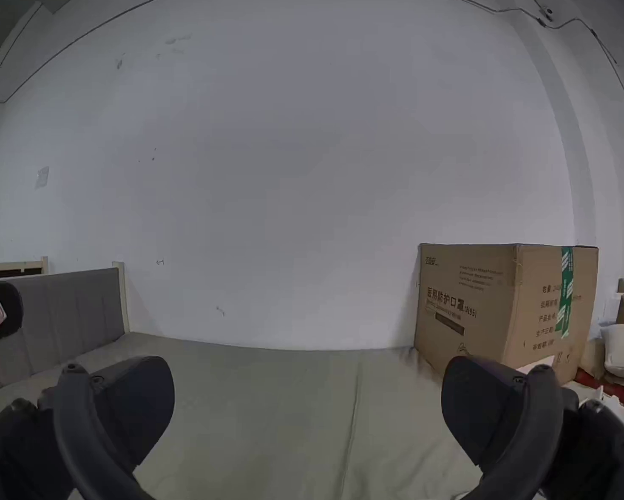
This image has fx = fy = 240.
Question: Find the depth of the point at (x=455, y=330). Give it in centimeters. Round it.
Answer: 72 centimeters.

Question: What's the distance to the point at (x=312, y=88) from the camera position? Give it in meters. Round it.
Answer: 1.04 meters.

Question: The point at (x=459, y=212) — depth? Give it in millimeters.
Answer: 1039 millimeters.

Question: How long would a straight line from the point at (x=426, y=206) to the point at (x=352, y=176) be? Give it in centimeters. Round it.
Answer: 38 centimeters.

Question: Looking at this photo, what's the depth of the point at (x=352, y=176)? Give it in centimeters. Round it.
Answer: 105 centimeters.

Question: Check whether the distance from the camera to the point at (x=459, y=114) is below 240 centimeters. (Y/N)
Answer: Y.

